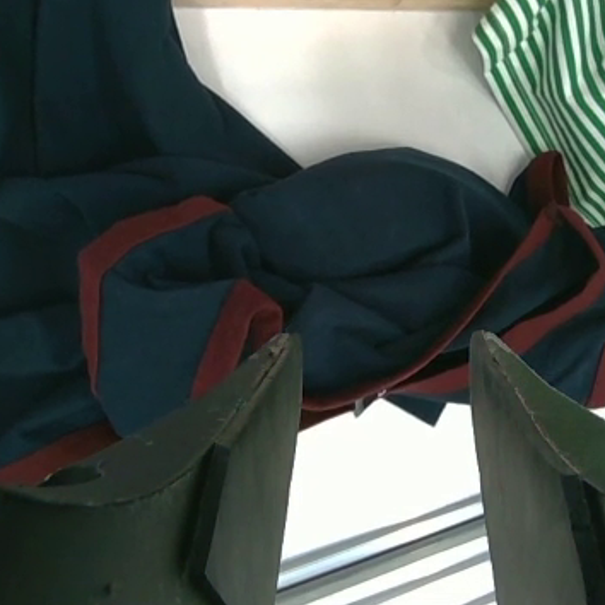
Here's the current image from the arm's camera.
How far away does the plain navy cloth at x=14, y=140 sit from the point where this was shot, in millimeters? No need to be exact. about 313 mm
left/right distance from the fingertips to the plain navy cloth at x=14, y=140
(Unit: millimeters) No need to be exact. left 175 mm
